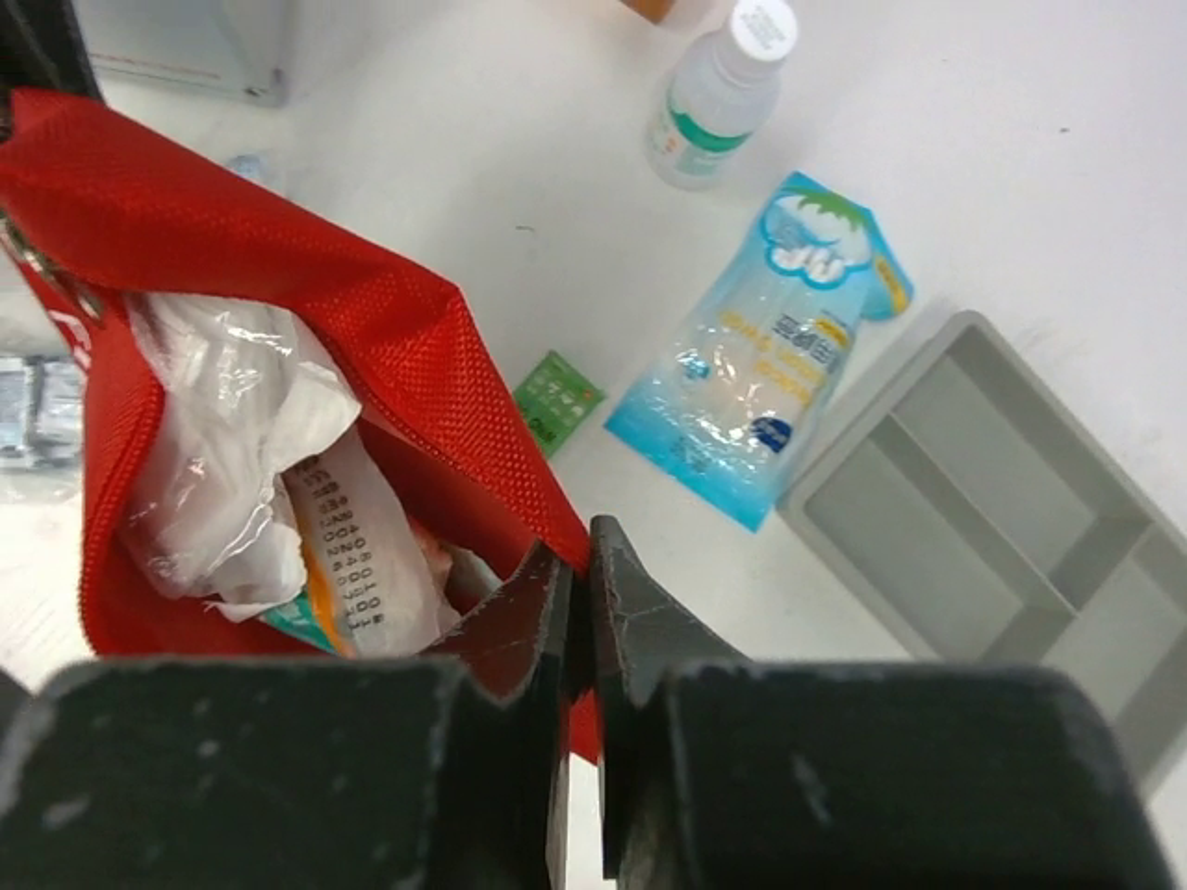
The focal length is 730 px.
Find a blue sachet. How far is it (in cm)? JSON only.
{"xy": [770, 355], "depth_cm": 35.9}
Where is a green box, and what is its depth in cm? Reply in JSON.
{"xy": [559, 397], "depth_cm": 33.6}
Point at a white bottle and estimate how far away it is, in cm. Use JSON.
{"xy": [724, 84], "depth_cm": 29.7}
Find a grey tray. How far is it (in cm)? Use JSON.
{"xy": [1002, 529], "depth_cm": 38.5}
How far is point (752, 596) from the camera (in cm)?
36.4
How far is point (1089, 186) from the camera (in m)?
0.410
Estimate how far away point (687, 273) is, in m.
0.371
